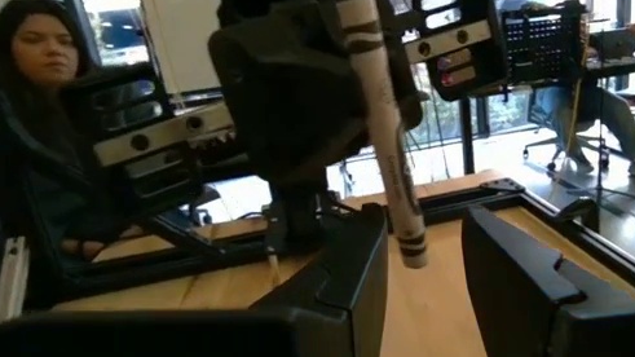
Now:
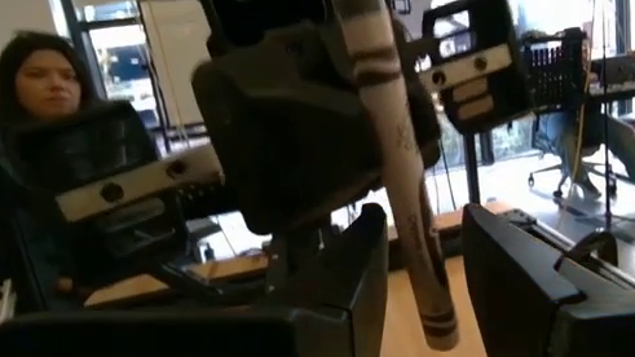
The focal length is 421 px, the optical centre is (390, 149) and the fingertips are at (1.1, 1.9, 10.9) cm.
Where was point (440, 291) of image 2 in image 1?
[413, 218]
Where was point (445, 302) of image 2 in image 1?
[417, 226]
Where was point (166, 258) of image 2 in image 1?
[183, 201]
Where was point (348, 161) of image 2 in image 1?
[339, 114]
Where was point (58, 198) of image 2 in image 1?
[95, 146]
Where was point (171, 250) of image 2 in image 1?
[190, 196]
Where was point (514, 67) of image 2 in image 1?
[492, 40]
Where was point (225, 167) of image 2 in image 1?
[236, 122]
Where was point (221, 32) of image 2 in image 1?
[231, 4]
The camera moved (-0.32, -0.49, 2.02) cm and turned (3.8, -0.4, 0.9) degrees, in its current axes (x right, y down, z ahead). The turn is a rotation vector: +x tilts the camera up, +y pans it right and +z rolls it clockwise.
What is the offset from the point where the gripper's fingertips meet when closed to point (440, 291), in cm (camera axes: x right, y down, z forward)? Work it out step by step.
Match in image 1: (413, 218)
Lens distortion: small
With the camera's turn undone = (413, 218) rotated by (-3.8, 0.4, -0.9) degrees = (418, 247)
Parallax in y = 247 - 291 = -44 px
Pixels from centre = 247 - 149 = 98 px
Depth = (focal length · move down - pixels from centre · move ahead) / parallax = (421 · (-0.49) - 98 · 2.02) / (-44) = (-206.29 - 197.96) / (-44) = -404.25 / (-44) = 9.2 cm
Right of the camera = (x - centre x) · depth / focal length = (440 - 390) · 9.2 / 421 = 1.1 cm
Down from the camera = (y - centre y) · depth / focal length = (291 - 149) · 9.2 / 421 = 3.1 cm
From the fingertips = (right, down, depth) - fingertips = (1.1, 3.1, 9.2) - (1.1, 1.9, 10.9) = (0.0, 1.2, -1.7) cm
Between the fingers? yes
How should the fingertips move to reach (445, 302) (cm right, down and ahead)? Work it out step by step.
Match in image 1: (417, 226)
Lens distortion: small
With the camera's turn undone = (417, 226) rotated by (-3.8, 0.4, -0.9) degrees = (422, 255)
Parallax in y = 255 - 302 = -47 px
Pixels from centre = 255 - 149 = 106 px
Depth = (focal length · move down - pixels from centre · move ahead) / parallax = (421 · (-0.49) - 106 · 2.02) / (-47) = (-206.29 - 214.12) / (-47) = -420.41 / (-47) = 8.9 cm
Right of the camera = (x - centre x) · depth / focal length = (445 - 390) · 8.9 / 421 = 1.2 cm
Down from the camera = (y - centre y) · depth / focal length = (302 - 149) · 8.9 / 421 = 3.2 cm
From the fingertips = (right, down, depth) - fingertips = (1.2, 3.2, 8.9) - (1.1, 1.9, 10.9) = (0.1, 1.3, -2.0) cm
Between the fingers? yes
